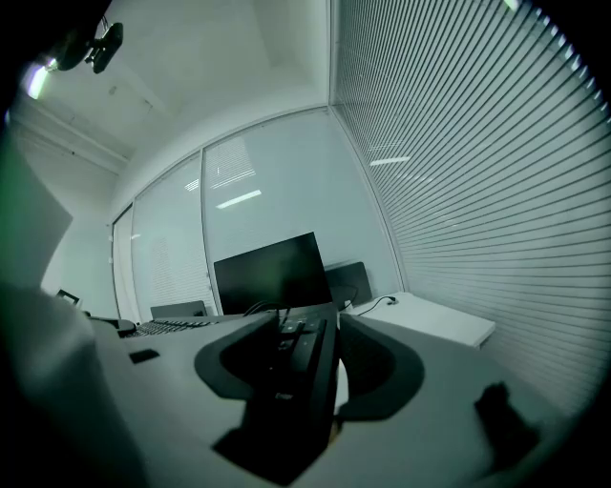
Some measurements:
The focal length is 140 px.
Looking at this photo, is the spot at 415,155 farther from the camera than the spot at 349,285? No
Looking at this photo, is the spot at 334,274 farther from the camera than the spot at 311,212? No
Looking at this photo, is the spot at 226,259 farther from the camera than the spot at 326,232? No
